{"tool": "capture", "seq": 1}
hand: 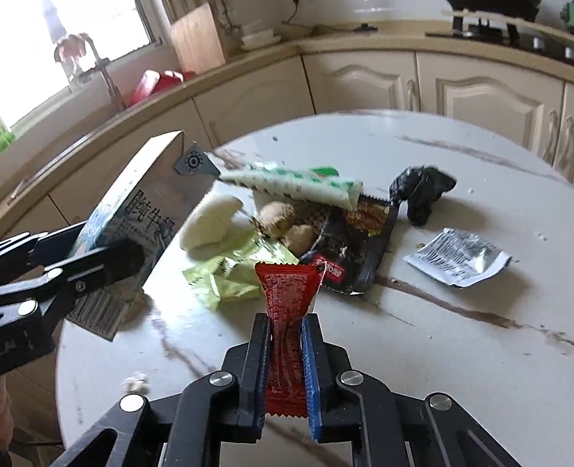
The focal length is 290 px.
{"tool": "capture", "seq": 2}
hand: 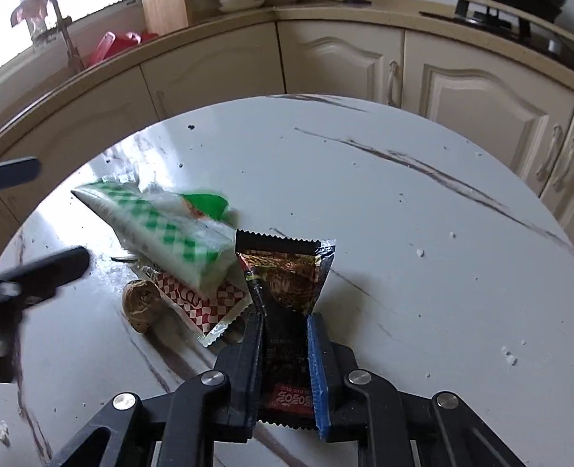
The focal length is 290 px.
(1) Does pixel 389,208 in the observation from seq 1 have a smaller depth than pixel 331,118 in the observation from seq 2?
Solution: Yep.
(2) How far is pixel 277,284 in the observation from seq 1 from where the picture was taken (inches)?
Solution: 5 inches.
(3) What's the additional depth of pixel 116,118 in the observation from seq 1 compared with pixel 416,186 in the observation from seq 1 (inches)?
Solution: 15 inches.
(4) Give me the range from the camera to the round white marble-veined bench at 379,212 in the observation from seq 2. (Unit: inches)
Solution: 7 inches.
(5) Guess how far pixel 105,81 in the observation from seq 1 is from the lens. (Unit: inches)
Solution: 29 inches.
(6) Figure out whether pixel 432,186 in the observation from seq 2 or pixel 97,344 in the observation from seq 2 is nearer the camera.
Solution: Pixel 97,344 in the observation from seq 2.
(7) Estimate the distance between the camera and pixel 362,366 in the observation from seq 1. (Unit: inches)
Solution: 5 inches.
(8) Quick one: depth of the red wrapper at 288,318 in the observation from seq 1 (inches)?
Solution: 5 inches.
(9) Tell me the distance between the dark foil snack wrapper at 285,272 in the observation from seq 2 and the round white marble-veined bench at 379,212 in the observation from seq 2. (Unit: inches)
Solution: 3 inches.
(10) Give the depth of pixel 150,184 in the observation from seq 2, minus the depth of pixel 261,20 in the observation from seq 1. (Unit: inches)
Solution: -36 inches.
